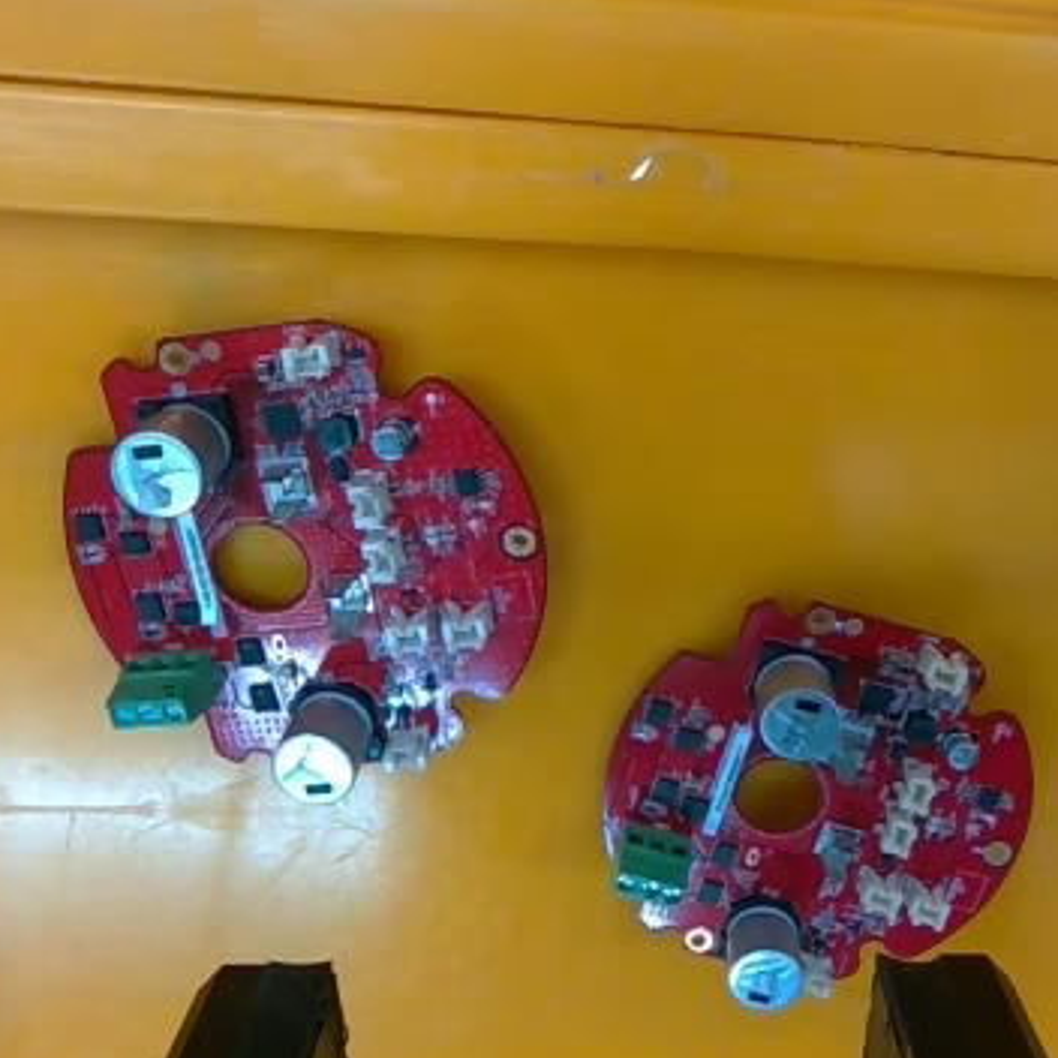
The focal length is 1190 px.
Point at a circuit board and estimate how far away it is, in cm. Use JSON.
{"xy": [419, 551], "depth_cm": 22.0}
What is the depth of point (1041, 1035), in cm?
30.0
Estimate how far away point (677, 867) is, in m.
0.255
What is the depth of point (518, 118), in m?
0.145
